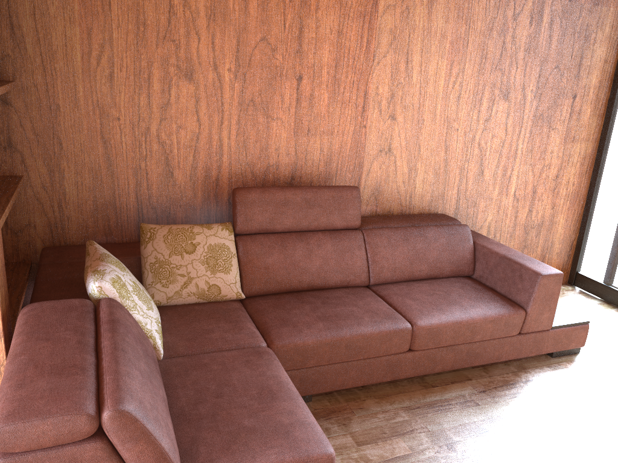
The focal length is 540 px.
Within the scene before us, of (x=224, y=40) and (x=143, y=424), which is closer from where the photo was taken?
(x=143, y=424)

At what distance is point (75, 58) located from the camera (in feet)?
7.12

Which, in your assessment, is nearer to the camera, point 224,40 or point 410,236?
point 224,40

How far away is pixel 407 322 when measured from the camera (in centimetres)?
225

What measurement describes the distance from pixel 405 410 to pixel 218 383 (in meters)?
0.86

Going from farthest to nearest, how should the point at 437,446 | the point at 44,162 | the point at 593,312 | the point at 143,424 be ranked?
the point at 593,312
the point at 44,162
the point at 437,446
the point at 143,424

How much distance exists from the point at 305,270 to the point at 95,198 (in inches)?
38.7

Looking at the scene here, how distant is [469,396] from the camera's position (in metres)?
2.29

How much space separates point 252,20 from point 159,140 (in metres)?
0.68

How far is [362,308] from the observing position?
91.3 inches

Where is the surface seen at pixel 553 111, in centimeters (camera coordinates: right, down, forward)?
(141, -73, 319)

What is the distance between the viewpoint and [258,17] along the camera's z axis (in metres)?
2.39

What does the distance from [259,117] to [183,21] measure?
0.52m

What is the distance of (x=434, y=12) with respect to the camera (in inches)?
107

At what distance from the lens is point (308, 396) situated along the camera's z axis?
2161 mm

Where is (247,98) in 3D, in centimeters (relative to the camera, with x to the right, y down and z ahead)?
(-33, -63, 248)

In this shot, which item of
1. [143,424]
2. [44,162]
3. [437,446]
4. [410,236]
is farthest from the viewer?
[410,236]

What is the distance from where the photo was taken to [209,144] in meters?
2.48

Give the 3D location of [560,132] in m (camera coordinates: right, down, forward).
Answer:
(1.48, -0.62, 3.26)

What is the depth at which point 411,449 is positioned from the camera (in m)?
1.94

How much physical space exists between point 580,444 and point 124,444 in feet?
5.54

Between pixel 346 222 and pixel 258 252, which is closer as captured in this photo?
pixel 258 252

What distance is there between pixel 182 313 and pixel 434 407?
1097 mm
